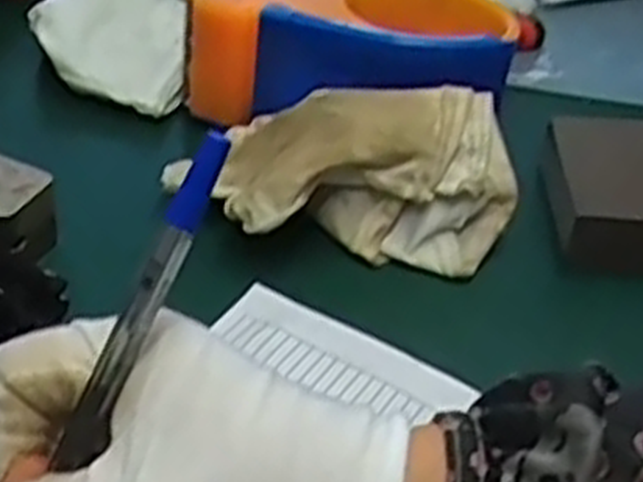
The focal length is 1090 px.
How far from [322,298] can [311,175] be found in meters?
0.053

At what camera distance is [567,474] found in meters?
0.253

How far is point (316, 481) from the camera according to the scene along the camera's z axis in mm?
260

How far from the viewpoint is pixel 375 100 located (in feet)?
1.330

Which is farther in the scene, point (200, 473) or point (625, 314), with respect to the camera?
point (625, 314)

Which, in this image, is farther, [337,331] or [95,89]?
[95,89]

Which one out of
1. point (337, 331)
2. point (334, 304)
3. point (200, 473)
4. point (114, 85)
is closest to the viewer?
point (200, 473)

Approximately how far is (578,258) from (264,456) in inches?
7.80

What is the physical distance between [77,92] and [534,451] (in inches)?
11.84

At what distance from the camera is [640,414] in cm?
27.9

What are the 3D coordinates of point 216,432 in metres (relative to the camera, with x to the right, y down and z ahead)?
(-0.025, 0.045, 0.257)

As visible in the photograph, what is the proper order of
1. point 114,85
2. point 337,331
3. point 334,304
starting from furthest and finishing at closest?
point 114,85, point 334,304, point 337,331

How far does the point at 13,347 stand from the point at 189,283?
0.140 m

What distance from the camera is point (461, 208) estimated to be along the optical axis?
1.364 feet

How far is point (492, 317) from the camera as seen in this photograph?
0.418m

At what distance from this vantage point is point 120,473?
25.4cm

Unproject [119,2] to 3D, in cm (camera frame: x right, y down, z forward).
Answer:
(-9.9, -11.7, 52.6)

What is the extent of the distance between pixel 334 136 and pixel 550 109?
172 mm

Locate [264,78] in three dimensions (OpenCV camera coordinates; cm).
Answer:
(-2.4, -6.9, 46.3)

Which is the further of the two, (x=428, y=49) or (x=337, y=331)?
(x=428, y=49)

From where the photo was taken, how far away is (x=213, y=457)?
0.255 metres

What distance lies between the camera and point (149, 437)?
0.256m

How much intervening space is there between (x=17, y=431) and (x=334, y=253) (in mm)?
176
